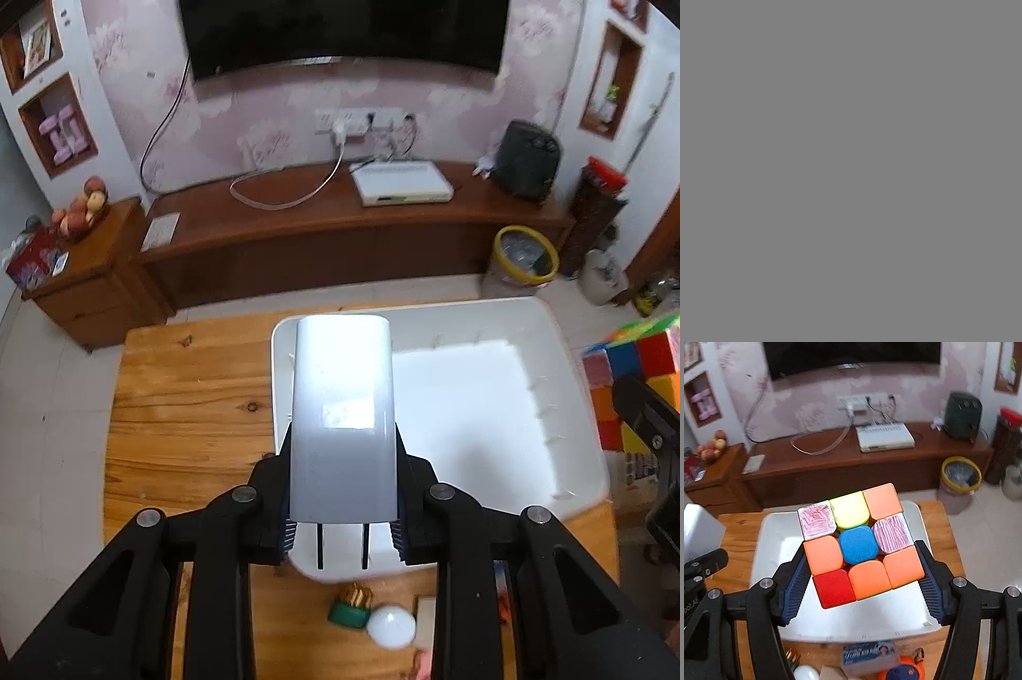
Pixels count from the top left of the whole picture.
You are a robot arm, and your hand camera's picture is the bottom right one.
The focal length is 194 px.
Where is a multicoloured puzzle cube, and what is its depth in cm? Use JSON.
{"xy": [857, 545], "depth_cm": 9.1}
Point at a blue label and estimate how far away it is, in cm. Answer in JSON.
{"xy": [868, 656], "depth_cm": 21.1}
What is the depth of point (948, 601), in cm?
6.3
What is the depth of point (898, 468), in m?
1.15
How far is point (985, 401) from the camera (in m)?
1.09
